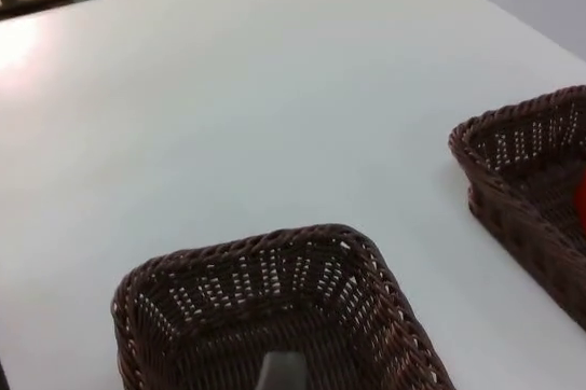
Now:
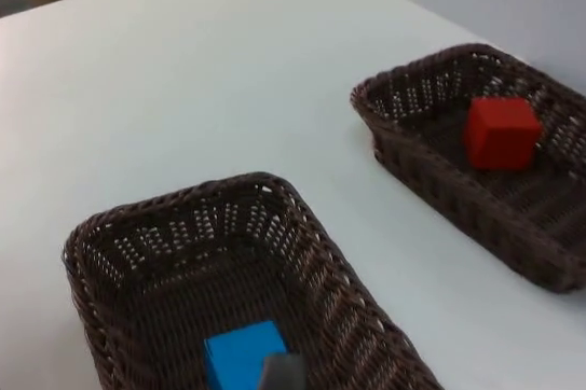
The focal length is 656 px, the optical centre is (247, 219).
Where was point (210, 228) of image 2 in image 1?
[277, 283]
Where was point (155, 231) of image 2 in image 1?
[216, 281]
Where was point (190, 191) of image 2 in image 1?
[259, 240]
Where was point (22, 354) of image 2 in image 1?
out of view
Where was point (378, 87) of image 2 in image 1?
[482, 130]
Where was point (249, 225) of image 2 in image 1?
[321, 283]
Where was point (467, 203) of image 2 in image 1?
[581, 287]
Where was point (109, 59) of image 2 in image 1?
[182, 64]
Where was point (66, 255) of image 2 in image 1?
[116, 306]
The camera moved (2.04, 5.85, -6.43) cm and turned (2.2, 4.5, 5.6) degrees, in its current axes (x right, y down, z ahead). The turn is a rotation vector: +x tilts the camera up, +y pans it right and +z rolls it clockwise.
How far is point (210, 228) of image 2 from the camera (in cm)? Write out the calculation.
In image 1: (277, 283)
Lens distortion: small
Corrected for the turn = (277, 283) rotated by (-2.2, -4.5, -5.6) degrees = (233, 308)
Parallax in y = 308 - 228 = 80 px
Pixels from centre = 308 - 219 = 89 px
Depth = (focal length * move down - pixels from centre * move ahead) / parallax = (656 * 5.85 - 89 * (-6.43)) / 80 = (3837.6 - (-572.27)) / 80 = 4409.87 / 80 = 55.1 cm
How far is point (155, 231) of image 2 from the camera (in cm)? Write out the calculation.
In image 1: (216, 281)
Lens distortion: small
Corrected for the turn = (216, 281) rotated by (-2.2, -4.5, -5.6) degrees = (171, 312)
Parallax in y = 312 - 231 = 81 px
Pixels from centre = 312 - 219 = 93 px
Depth = (focal length * move down - pixels from centre * move ahead) / parallax = (656 * 5.85 - 93 * (-6.43)) / 81 = (3837.6 - (-597.99)) / 81 = 4435.59 / 81 = 54.8 cm
